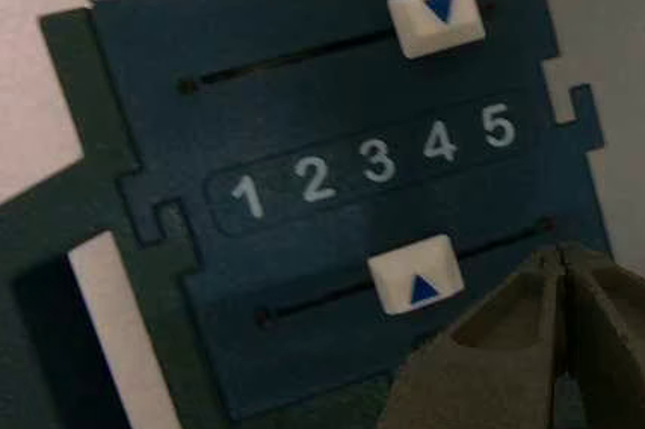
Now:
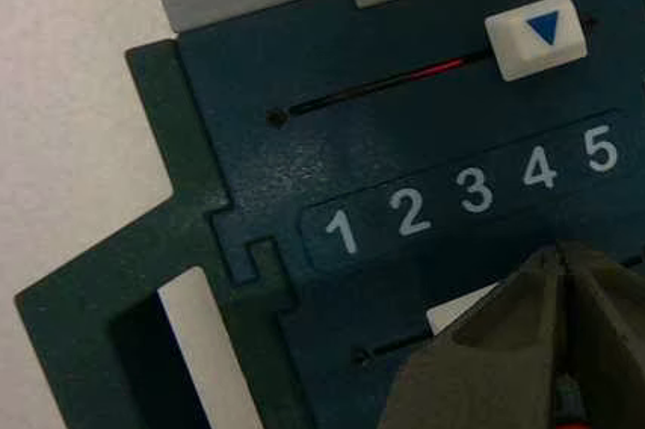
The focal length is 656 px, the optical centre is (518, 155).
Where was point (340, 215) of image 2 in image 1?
[247, 180]
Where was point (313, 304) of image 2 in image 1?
[218, 265]
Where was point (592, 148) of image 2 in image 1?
[490, 125]
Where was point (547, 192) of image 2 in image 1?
[447, 165]
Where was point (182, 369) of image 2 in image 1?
[91, 333]
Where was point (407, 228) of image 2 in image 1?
[311, 195]
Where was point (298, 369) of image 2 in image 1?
[202, 328]
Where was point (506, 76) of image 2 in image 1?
[408, 54]
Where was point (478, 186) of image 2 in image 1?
[380, 157]
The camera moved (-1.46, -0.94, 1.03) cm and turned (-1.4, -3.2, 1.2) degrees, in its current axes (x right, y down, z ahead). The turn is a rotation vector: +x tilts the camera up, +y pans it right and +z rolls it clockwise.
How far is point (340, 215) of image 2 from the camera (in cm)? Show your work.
In image 1: (247, 180)
Lens distortion: small
Corrected for the turn = (247, 180) rotated by (1.4, 3.2, -1.2) degrees = (290, 169)
Shift in x = 290 - 340 = -50 px
Pixels from centre = 290 - 518 = -228 px
Depth = (focal length × move right - pixels from centre × move ahead) / shift = (656 × (-1.46) - (-228) × 1.03) / (-50) = (-957.76 - (-234.84)) / (-50) = -722.92 / (-50) = 14.5 cm
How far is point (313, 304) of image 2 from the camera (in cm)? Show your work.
In image 1: (218, 265)
Lens distortion: small
Corrected for the turn = (218, 265) rotated by (1.4, 3.2, -1.2) degrees = (264, 252)
Shift in y = 252 - 304 = -52 px
Pixels from centre = 252 - 155 = 97 px
Depth = (focal length × move down - pixels from centre × move ahead) / shift = (656 × (-0.94) - 97 × 1.03) / (-52) = (-616.64 - 99.91) / (-52) = -716.55 / (-52) = 13.8 cm
